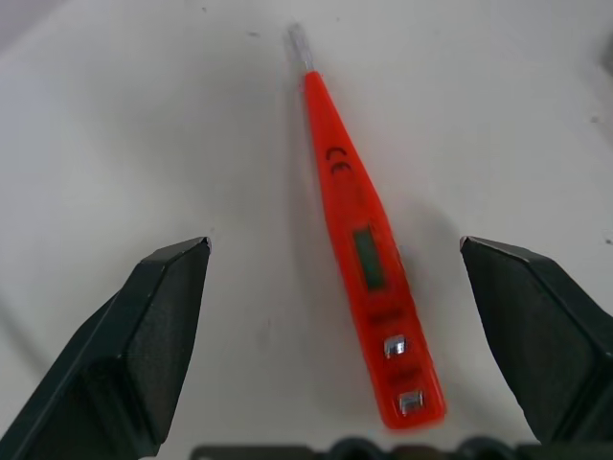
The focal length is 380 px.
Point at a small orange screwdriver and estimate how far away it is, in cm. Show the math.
Pixel: (369, 253)
Endpoints: (294, 24), (417, 424)
Size in pixels = √((417 − 294)² + (424 − 24)²) = 418 px
True size ≈ 12.0 cm
Distance = focal length × true size / size in pixels = 380 × 12.0 / 418 = 10.9 cm
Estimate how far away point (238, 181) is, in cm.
11.3
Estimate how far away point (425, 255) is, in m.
0.11
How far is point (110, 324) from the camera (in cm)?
6.3
